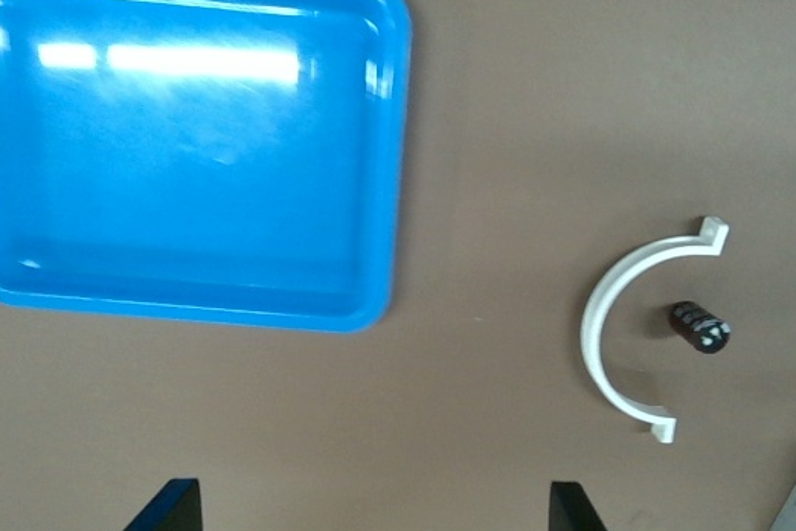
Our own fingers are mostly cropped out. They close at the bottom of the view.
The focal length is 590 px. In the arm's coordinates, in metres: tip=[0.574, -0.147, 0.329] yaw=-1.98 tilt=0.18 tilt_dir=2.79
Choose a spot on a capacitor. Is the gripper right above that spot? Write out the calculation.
Capacitor: at (700, 328)
Where the gripper would land: (393, 263)
Error right in the image: about 0.238 m
Error up in the image: about -0.054 m
Image right, in the arm's axes = (cos(yaw), sin(yaw)) = (cos(-1.98), sin(-1.98)) = (-0.398, -0.917)
Image up, in the arm's axes = (-sin(yaw), cos(yaw)) = (0.917, -0.398)
Move = error right * image right + error up * image up = 0.238 * (-0.398, -0.917) + (-0.054) * (0.917, -0.398) = (-0.144, -0.197) m
New position = tip + move = (0.574, -0.147) + (-0.144, -0.197) = (0.430, -0.344) m
Distance to move = sqrt((-0.144)^2 + (-0.197)^2) = 0.244 m
Lined up (within 0.02 m)? 0.244 >= 0.02, so no
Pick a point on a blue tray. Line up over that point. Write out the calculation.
Blue tray: at (174, 127)
Where the gripper would land: (393, 263)
Error right in the image: about -0.165 m
Error up in the image: about 0.107 m
Image right, in the arm's axes = (cos(yaw), sin(yaw)) = (cos(-1.98), sin(-1.98)) = (-0.398, -0.917)
Image up, in the arm's axes = (-sin(yaw), cos(yaw)) = (0.917, -0.398)
Move = error right * image right + error up * image up = -0.165 * (-0.398, -0.917) + 0.107 * (0.917, -0.398) = (0.164, 0.109) m
New position = tip + move = (0.574, -0.147) + (0.164, 0.109) = (0.738, -0.038) m
Distance to move = sqrt(0.164^2 + 0.109^2) = 0.197 m
Lined up before the move (within 0.02 m)? 0.197 >= 0.02, so no
